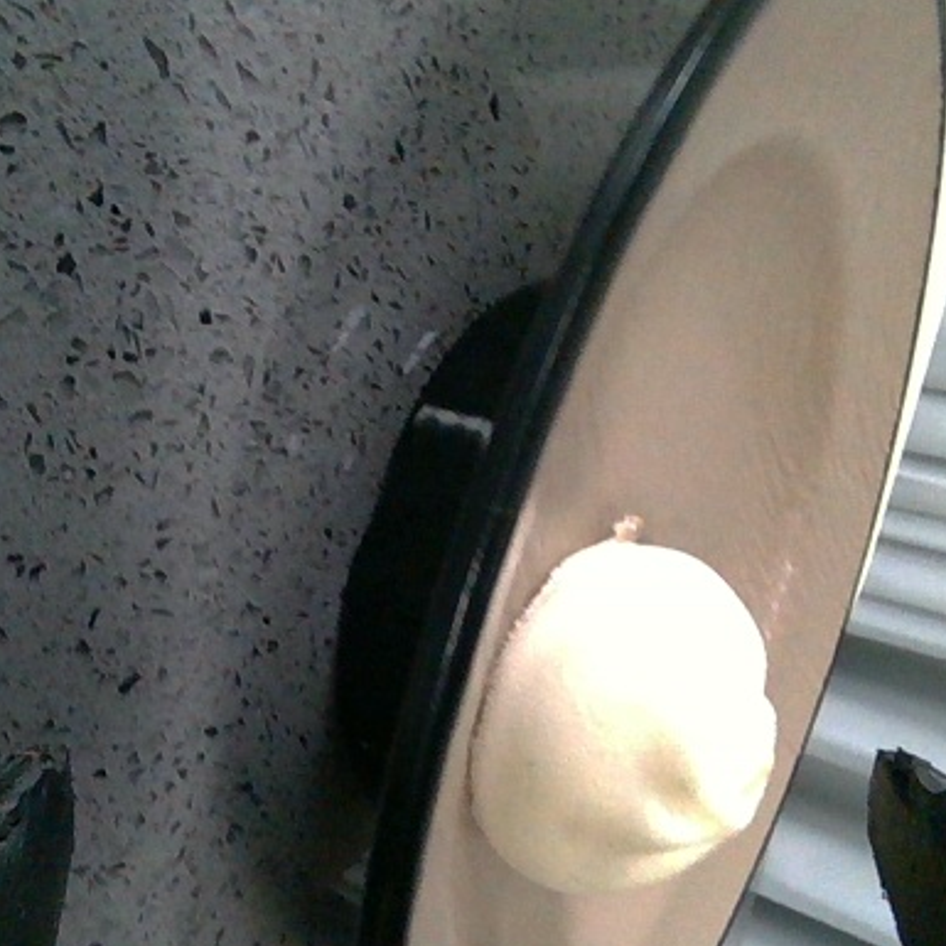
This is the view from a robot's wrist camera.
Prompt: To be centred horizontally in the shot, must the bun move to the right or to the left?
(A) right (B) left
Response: B

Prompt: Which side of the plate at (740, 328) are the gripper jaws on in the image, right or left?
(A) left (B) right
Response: A

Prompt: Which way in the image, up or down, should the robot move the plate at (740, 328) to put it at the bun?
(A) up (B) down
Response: B

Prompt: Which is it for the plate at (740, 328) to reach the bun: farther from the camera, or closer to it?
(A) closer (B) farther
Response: A

